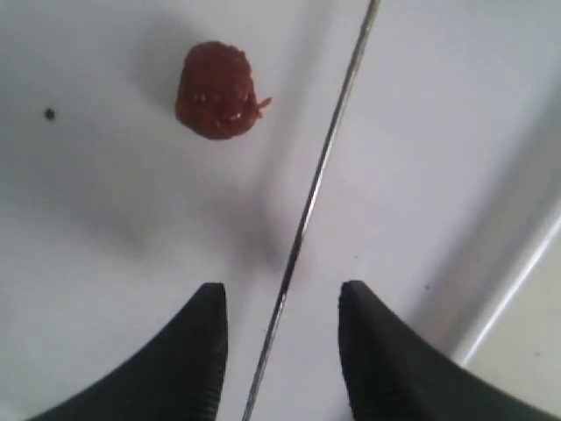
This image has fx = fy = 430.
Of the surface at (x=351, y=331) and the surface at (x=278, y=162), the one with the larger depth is the surface at (x=278, y=162).
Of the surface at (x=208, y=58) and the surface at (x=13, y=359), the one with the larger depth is the surface at (x=13, y=359).
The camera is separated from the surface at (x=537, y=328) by 14 centimetres.
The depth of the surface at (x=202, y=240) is 14 centimetres.
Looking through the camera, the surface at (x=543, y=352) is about 14 centimetres away.
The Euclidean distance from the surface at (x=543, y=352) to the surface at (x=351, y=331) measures 8 centimetres.
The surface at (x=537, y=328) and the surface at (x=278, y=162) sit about 10 centimetres from each other.
